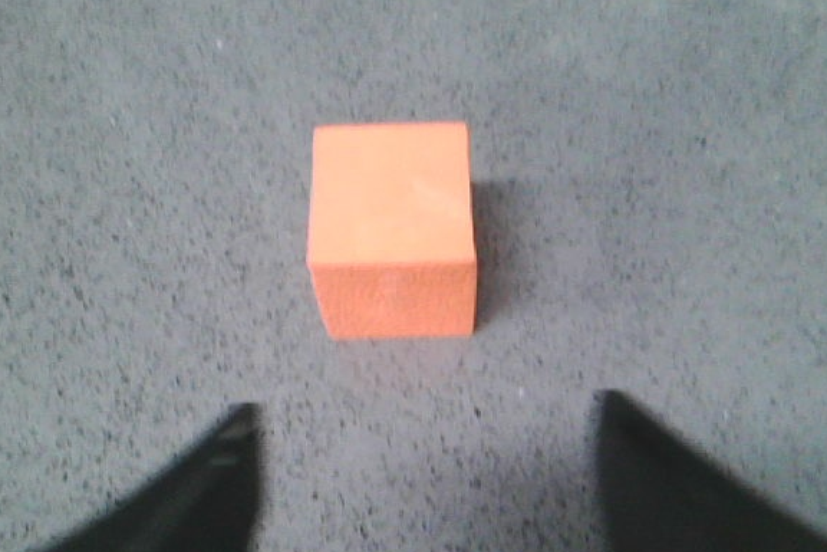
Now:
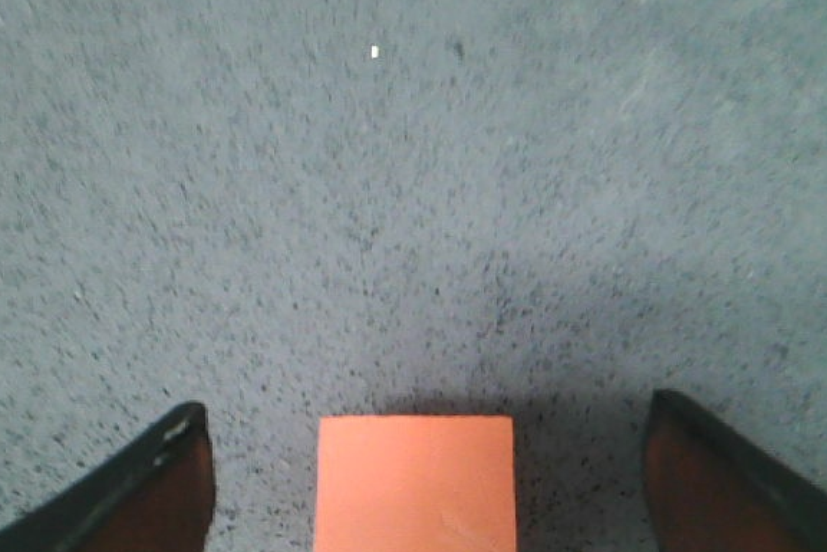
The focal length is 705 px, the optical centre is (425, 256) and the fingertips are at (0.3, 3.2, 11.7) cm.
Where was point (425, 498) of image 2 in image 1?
[398, 173]
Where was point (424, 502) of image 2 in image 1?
[397, 176]
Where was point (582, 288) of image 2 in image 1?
[533, 106]
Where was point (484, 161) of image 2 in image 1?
[450, 23]
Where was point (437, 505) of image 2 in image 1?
[407, 177]
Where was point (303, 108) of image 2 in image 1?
out of view
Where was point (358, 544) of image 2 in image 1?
[344, 203]
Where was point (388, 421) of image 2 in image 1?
[367, 129]
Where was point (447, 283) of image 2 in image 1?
[420, 107]
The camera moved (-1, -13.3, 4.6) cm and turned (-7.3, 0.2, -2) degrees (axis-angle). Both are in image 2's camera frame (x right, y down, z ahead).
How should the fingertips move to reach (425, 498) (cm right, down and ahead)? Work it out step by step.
In image 1: (398, 173)
Lens distortion: small
With the camera's turn undone = (398, 173) rotated by (7.3, -0.2, 2) degrees = (399, 79)
Disparity in y = 79 - 498 = -419 px
Pixels from centre = 79 - 256 = -177 px
Depth = (focal length · move down - pixels from centre · move ahead) / disparity = (705 · (-13.3) - (-177) · 4.6) / (-419) = (-9376.5 - (-814.2)) / (-419) = -8562.3 / (-419) = 20.4 cm
Right of the camera = (x - centre x) · depth / focal length = (425 - 425) · 20.4 / 705 = 0.0 cm
Down from the camera = (y - centre y) · depth / focal length = (498 - 256) · 20.4 / 705 = 7.0 cm
Offset = (right, down, depth) - fingertips = (0.0, 7.0, 20.4) - (0.3, 3.2, 11.7) = (-0.3, 3.8, 8.7) cm
Between the fingers? no
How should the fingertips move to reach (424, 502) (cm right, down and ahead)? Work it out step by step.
In image 1: (397, 176)
Lens distortion: small
With the camera's turn undone = (397, 176) rotated by (7.3, -0.2, 2) degrees = (398, 82)
Disparity in y = 82 - 502 = -420 px
Pixels from centre = 82 - 256 = -174 px
Depth = (focal length · move down - pixels from centre · move ahead) / disparity = (705 · (-13.3) - (-174) · 4.6) / (-420) = (-9376.5 - (-800.4)) / (-420) = -8576.1 / (-420) = 20.4 cm
Right of the camera = (x - centre x) · depth / focal length = (424 - 425) · 20.4 / 705 = 0.0 cm
Down from the camera = (y - centre y) · depth / focal length = (502 - 256) · 20.4 / 705 = 7.1 cm
Offset = (right, down, depth) - fingertips = (0.0, 7.1, 20.4) - (0.3, 3.2, 11.7) = (-0.3, 3.9, 8.7) cm
Between the fingers? no
